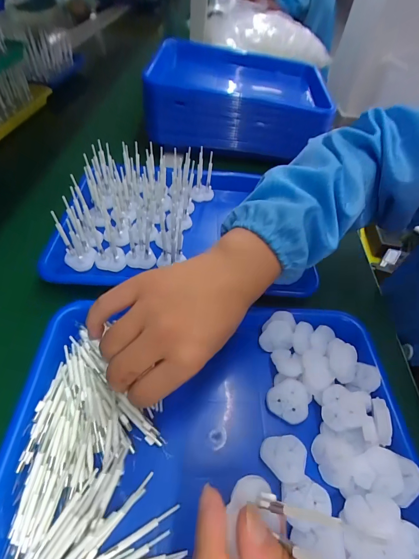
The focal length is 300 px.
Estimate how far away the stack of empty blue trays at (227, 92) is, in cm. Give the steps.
Endpoints: (143, 84), (332, 123)
True size ≈ 39.1 cm
Size in pixels = √((332 - 143)² + (123 - 84)²) = 193 px
Distance from the camera = focal length × true size / size in pixels = 300 × 39.1 / 193 = 60.8 cm
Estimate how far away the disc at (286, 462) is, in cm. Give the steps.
Endpoints: (285, 435), (284, 484)
True size ≈ 4.1 cm
Size in pixels = √((285 - 284)² + (484 - 435)²) = 49 px
Distance from the camera = focal length × true size / size in pixels = 300 × 4.1 / 49 = 25.1 cm
